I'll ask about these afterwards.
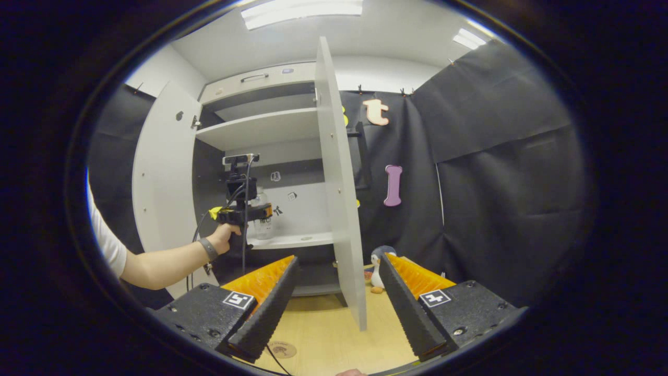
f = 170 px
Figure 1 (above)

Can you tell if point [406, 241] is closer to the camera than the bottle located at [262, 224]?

no

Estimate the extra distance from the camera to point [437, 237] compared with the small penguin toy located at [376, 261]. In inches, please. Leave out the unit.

17.2

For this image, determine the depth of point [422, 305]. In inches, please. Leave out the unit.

2.4

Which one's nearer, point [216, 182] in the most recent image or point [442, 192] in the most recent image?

point [216, 182] in the most recent image

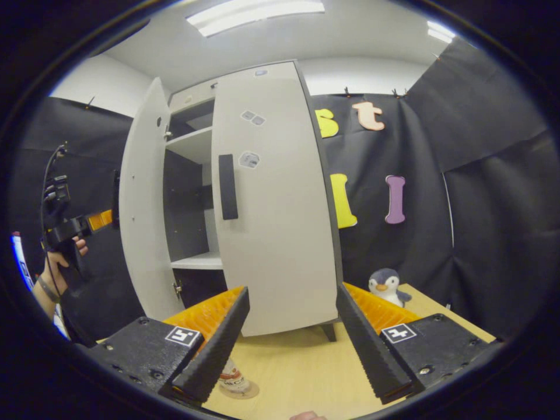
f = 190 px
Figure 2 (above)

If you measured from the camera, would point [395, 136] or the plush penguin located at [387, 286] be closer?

plush penguin located at [387, 286]

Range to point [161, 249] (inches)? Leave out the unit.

18.8

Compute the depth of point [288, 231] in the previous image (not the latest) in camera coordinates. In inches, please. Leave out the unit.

28.6

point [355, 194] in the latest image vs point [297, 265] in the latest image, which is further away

point [355, 194] in the latest image

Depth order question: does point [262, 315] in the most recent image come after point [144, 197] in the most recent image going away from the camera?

no

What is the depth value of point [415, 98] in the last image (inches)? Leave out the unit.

30.4

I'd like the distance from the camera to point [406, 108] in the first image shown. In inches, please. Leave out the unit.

41.6

